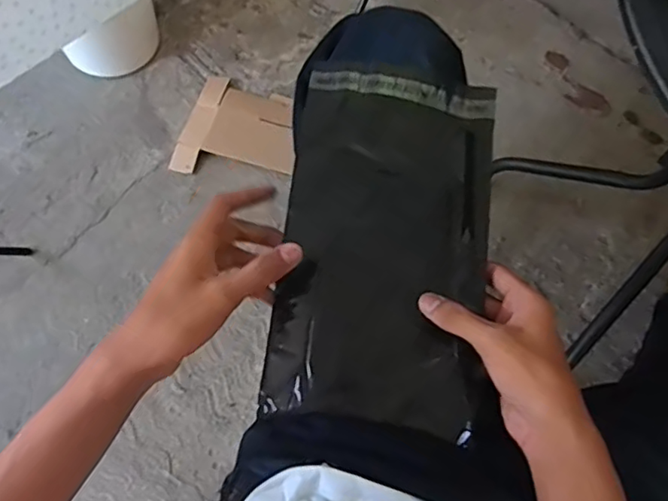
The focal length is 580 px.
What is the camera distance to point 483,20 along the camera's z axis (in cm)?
132.9

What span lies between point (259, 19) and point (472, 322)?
3.598ft

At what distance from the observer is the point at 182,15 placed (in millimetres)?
1296

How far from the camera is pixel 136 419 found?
0.971 m

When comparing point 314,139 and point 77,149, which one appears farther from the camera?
point 77,149

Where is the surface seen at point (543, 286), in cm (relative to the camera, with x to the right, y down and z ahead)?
(39.8, 6.8, 110.1)

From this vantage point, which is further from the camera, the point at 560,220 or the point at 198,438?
the point at 560,220

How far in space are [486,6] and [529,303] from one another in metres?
1.099

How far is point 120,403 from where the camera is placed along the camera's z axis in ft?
1.332

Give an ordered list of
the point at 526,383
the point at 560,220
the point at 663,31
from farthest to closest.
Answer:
the point at 560,220
the point at 663,31
the point at 526,383

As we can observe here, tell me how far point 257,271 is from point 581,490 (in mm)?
258

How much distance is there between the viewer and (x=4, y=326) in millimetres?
1021

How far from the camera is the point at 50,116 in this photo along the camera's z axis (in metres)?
1.175

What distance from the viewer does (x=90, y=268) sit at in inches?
42.20

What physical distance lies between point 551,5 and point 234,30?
29.57 inches

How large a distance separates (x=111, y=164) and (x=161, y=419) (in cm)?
50.5

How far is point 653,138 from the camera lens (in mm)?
1218

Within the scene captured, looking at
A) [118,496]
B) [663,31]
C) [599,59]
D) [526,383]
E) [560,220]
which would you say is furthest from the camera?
[599,59]

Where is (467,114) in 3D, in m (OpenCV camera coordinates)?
(0.114, -0.116, 0.497)

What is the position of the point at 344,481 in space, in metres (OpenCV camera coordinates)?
(0.008, 0.162, 0.408)

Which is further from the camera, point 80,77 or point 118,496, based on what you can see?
point 80,77

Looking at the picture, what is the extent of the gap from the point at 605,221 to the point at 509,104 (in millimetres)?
316

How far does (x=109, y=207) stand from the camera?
1.115 m
